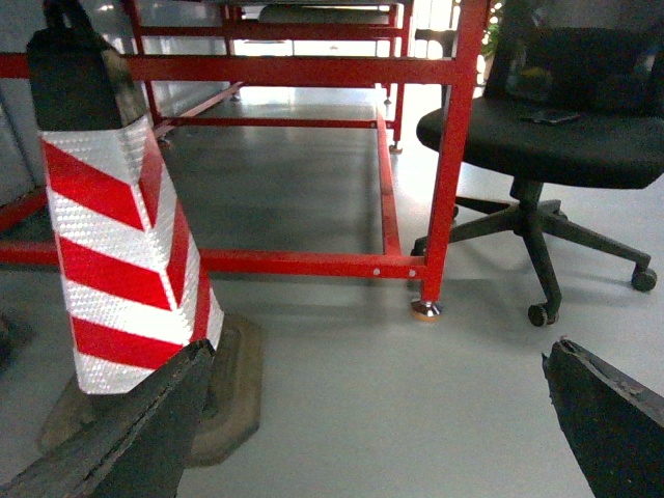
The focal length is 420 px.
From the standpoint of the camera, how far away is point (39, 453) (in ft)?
2.251

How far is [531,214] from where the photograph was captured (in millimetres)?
1114

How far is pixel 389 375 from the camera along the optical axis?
0.860 m

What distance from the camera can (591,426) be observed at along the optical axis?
8.3 cm

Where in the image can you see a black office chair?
[565, 136]

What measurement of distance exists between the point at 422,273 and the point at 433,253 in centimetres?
5.6

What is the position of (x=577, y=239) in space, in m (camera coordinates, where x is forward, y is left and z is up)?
(1.126, -0.646, 0.053)

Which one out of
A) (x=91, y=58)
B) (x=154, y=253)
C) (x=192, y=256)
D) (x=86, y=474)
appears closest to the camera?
(x=86, y=474)

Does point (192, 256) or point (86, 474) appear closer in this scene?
point (86, 474)

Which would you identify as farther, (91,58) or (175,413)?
(91,58)

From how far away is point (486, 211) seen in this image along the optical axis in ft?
4.301

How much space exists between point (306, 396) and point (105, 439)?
776mm

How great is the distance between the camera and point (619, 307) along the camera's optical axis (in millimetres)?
1050

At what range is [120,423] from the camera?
7.3cm

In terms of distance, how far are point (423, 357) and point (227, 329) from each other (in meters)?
0.431

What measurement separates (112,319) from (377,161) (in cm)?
159.3

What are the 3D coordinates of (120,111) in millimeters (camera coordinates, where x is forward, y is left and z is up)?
(531, 281, 189)

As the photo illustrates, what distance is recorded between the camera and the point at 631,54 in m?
1.008
